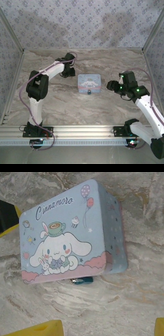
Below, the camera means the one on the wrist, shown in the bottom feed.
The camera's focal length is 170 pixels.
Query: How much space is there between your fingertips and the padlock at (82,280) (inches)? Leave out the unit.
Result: 7.5
